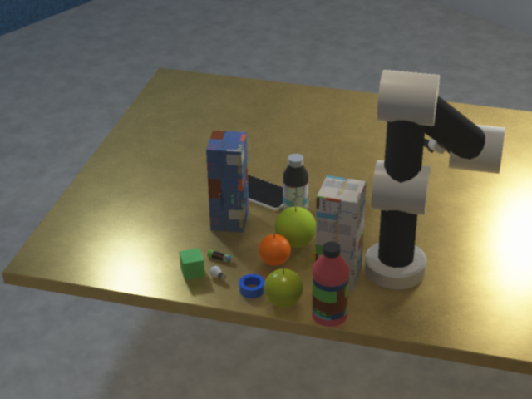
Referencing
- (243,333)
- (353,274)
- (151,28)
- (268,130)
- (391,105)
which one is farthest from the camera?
(151,28)

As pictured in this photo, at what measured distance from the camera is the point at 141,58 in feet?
13.36

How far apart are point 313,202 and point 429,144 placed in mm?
264

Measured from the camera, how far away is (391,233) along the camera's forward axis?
186.7 cm

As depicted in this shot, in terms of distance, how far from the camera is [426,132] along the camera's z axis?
5.960 ft

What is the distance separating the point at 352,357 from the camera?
8.762ft

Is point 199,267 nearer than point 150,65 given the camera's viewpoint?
Yes

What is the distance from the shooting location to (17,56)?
409.6cm

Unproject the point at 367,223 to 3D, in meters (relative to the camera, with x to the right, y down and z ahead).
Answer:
(0.204, 0.047, 2.082)

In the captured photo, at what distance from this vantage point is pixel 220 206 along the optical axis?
2030 mm

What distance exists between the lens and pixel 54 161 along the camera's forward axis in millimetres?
3459

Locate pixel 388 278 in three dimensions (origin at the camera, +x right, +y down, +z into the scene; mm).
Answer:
(223, 143, 1893)

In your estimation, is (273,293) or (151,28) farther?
(151,28)

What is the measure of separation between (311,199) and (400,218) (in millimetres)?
344

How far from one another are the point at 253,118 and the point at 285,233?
523 mm

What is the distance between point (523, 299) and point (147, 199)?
783 mm

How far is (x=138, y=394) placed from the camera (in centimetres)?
257.0
